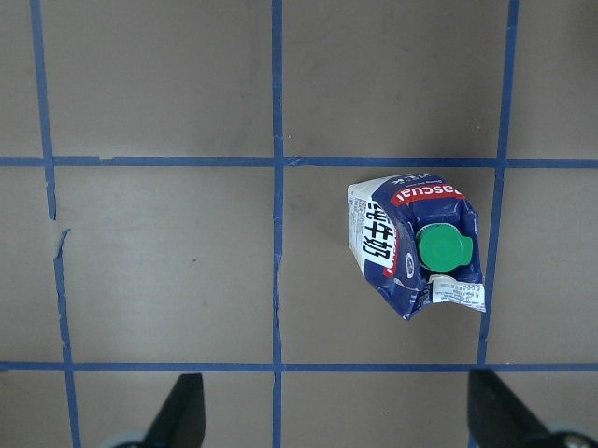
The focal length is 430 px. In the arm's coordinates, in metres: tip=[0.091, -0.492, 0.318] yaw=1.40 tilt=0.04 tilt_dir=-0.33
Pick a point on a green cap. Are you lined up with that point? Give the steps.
Green cap: at (445, 249)
Going straight down, the gripper lands at: (314, 239)
Gap right in the image ≈ 0.082 m
Gap up in the image ≈ 0.023 m (as if seen from straight overhead; perspective puts the point's pixel below the landing spot)
Image right, in the arm's axes = (cos(yaw), sin(yaw)) = (cos(1.40), sin(1.40)) = (0.170, 0.985)
Image up, in the arm's axes = (-sin(yaw), cos(yaw)) = (-0.985, 0.170)
Move = gap right × image right + gap up × image up = 0.082 × (0.170, 0.985) + 0.023 × (-0.985, 0.170) = (-0.009, 0.085) m
Goal = tip + move = (0.091, -0.492) + (-0.009, 0.085) = (0.082, -0.407) m
Length of the move = √((-0.009)² + 0.085²) = 0.085 m
Lined up (within 0.02 m)? 0.085 ≥ 0.02, so no
